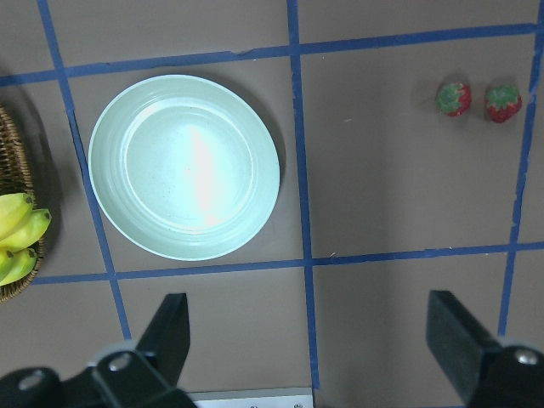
Prompt: In a straight line, how far is the mint-green plate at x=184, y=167 from the fingertips? Reply in plain English.
Response: 30.1 centimeters away.

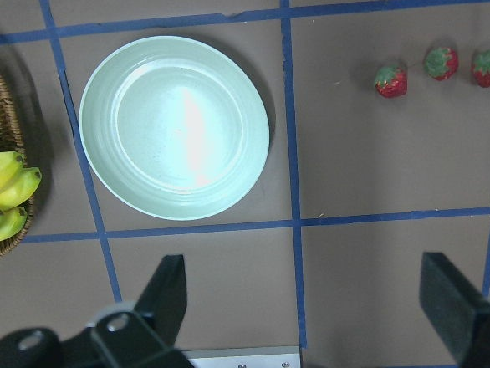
Prompt: In a straight line, how far is the mint-green plate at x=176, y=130 from the fingertips? Reply in plain English.
Response: 30.1 centimeters away.

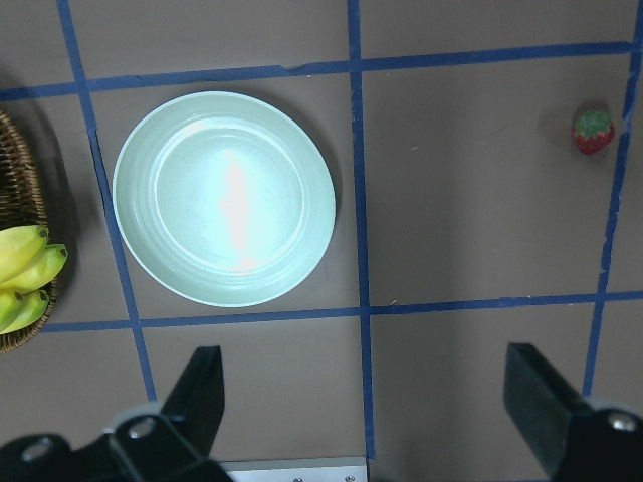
Prompt: In a straight line, how far is the mint-green plate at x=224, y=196 from the fingertips? Reply in plain English.
Response: 30.5 centimeters away.

